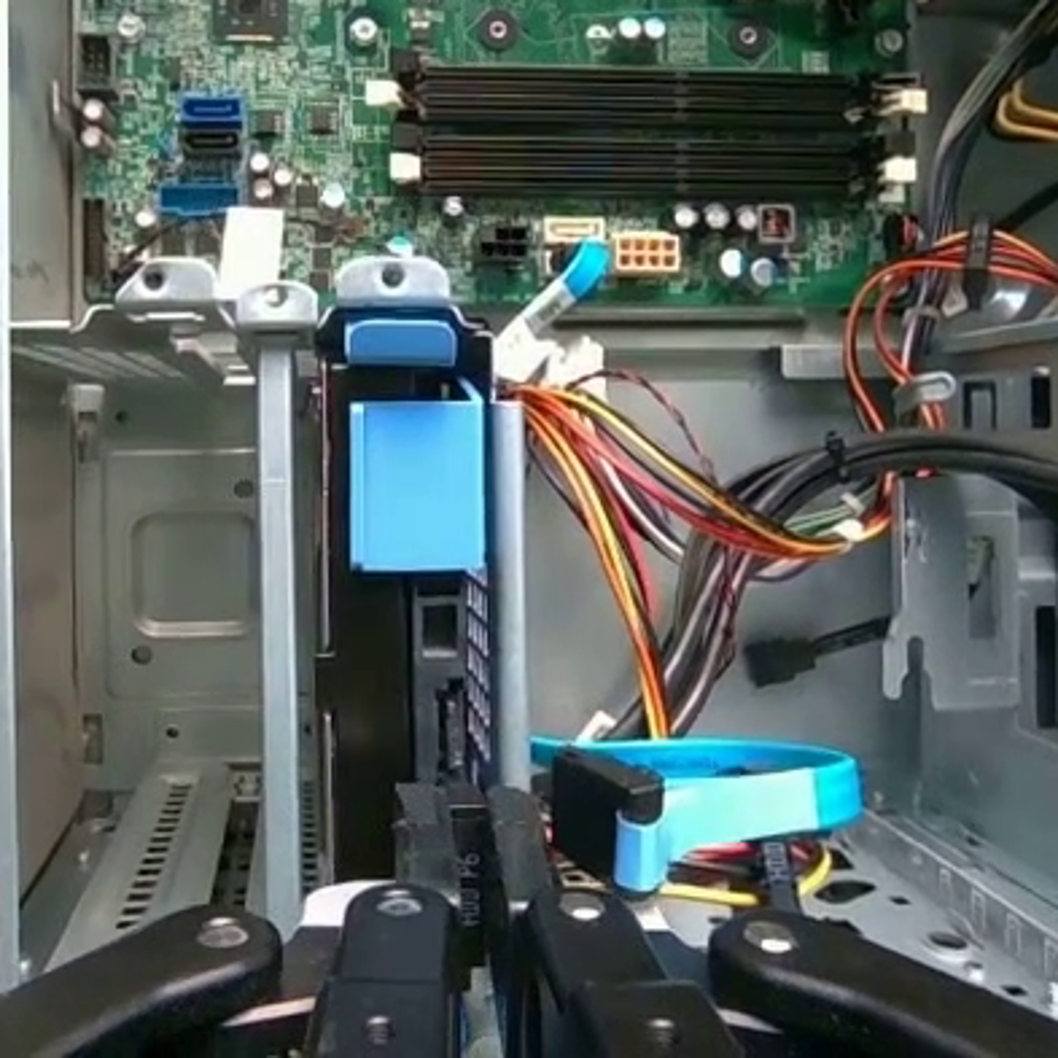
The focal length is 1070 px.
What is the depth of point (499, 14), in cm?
31.2
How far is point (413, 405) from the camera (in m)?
0.166
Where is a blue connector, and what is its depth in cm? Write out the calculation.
Position in the image: (184, 197)
Edge pixels: (157, 199), (238, 199)
Size in the image = 238 - 157 = 81 px
Real size ~ 2.3 cm
Depth = focal length * real size / size in the image = 1070 * 2.3 / 81 = 30.4 cm
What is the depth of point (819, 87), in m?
0.313
